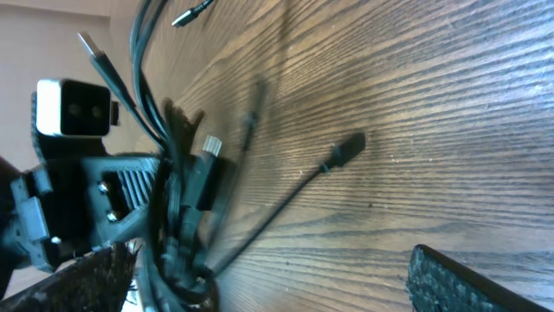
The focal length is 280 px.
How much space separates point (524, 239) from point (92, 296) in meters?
0.153

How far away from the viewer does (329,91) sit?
18.0cm

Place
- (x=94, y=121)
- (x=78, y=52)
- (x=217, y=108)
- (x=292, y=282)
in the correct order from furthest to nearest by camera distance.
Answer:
(x=78, y=52) > (x=217, y=108) > (x=292, y=282) > (x=94, y=121)

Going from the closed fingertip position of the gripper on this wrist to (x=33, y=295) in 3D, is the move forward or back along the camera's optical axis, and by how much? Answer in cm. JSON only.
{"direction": "back", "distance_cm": 3.5}

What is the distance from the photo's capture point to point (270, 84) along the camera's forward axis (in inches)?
9.09

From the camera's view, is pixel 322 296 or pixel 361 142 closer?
pixel 361 142

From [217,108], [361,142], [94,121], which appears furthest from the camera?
[217,108]

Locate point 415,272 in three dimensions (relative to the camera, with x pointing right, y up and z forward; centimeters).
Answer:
(4.7, -3.9, 9.3)

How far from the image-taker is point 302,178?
21.9cm

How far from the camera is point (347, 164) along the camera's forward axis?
17.9 cm

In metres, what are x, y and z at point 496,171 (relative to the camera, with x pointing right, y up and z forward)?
(0.091, -0.007, 0.115)

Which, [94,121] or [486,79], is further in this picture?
[94,121]

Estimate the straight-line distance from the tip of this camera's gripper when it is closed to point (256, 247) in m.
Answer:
0.220

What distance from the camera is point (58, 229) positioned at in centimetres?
18.0

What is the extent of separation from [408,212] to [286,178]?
10.6 cm

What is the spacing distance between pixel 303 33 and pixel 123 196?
0.167 meters

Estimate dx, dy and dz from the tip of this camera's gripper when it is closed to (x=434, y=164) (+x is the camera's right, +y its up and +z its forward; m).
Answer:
(0.077, 0.030, 0.040)

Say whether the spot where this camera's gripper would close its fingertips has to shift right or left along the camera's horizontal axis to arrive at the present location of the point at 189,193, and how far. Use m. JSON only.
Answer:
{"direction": "left", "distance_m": 0.036}

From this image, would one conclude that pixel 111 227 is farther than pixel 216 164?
Yes

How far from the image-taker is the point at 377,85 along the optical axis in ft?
0.496

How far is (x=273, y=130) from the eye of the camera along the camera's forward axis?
0.238m

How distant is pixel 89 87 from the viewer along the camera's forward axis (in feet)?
0.703

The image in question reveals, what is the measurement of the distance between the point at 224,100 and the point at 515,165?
0.252 metres

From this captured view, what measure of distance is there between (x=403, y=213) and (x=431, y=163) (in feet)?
0.108

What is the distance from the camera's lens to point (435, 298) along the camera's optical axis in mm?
82

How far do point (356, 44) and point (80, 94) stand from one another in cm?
19.8

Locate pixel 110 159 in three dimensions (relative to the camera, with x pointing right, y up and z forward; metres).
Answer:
(-0.113, -0.003, 0.192)
